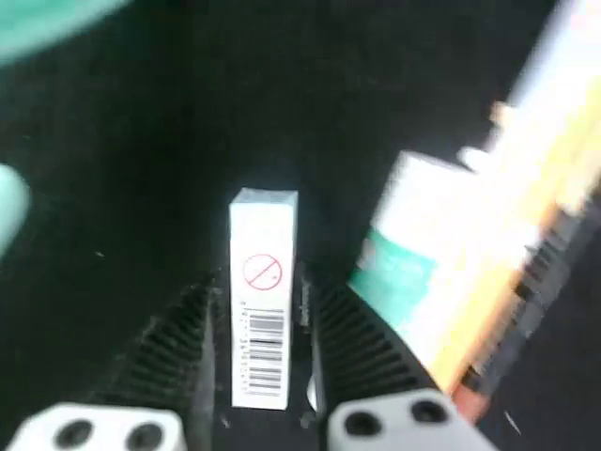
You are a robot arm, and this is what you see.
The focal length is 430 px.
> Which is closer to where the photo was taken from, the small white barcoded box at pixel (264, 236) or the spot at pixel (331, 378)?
Looks like the spot at pixel (331, 378).
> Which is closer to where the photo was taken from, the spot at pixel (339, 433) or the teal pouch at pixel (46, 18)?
Looks like the spot at pixel (339, 433).
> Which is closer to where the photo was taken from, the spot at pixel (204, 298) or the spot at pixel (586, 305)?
Looks like the spot at pixel (204, 298).
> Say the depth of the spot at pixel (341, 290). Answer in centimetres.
I'd estimate 11.6cm.
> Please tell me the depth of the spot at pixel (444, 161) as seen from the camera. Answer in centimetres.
The depth is 12.1cm.
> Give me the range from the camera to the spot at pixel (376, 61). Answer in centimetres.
I'd estimate 11.1cm.
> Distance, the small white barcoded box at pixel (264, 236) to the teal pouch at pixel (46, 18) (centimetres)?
About 7.7cm, straight-line.
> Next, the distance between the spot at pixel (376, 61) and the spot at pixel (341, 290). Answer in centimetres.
6.1cm or so.
